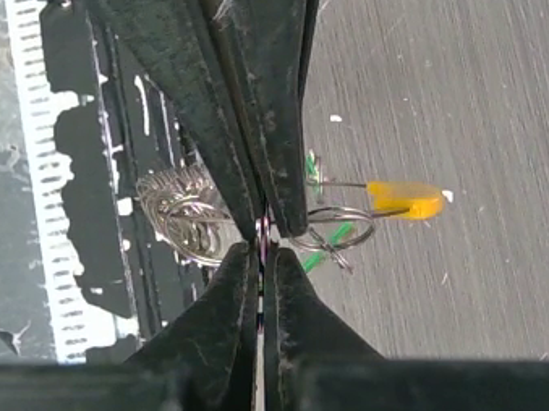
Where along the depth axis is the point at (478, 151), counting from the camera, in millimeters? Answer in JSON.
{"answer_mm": 498}
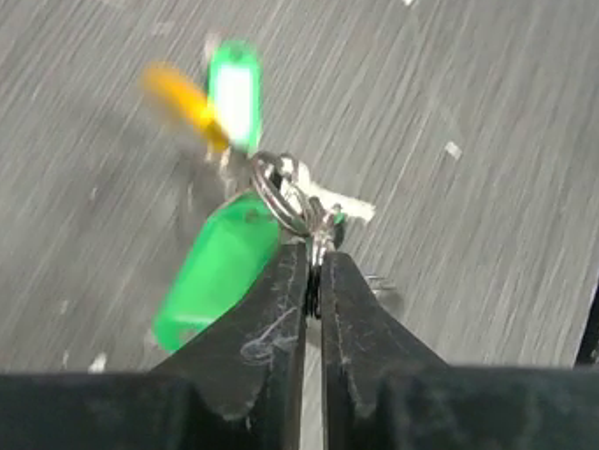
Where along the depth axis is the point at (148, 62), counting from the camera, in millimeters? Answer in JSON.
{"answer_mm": 286}
